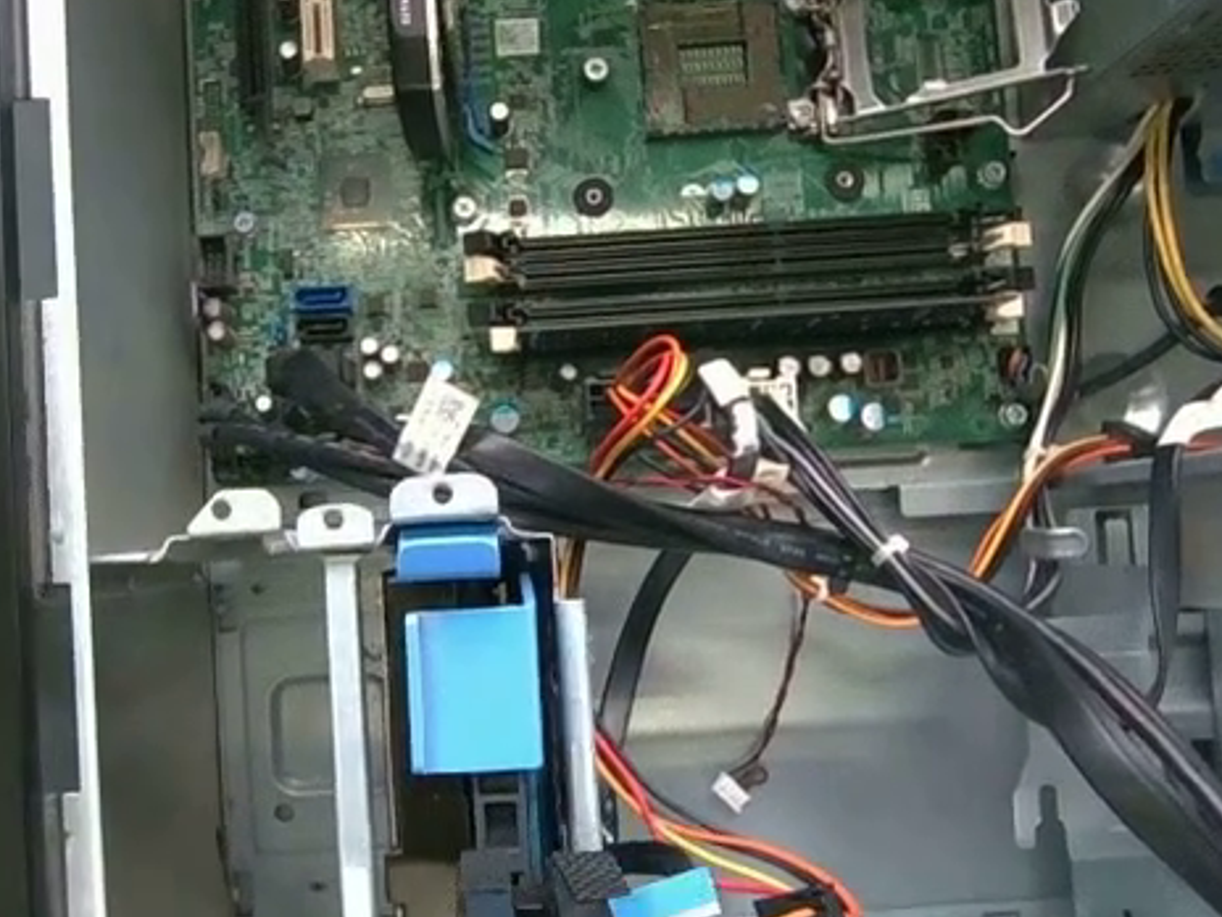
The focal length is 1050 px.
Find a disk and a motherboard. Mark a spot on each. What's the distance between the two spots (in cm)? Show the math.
Disk: at (470, 689), depth ≈ 16.9 cm
Motherboard: at (680, 122), depth ≈ 31.4 cm
Offset in the image plane ≈ 15.8 cm
Depth offset = 31.4 - 16.9 = 14.5 cm
Total distance = √(offset in the image plane² + depth offset²) = √(15.8² + 14.5²) = 21.4 cm
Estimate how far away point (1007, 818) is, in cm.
32.0
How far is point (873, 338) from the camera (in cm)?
30.5
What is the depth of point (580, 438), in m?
0.31
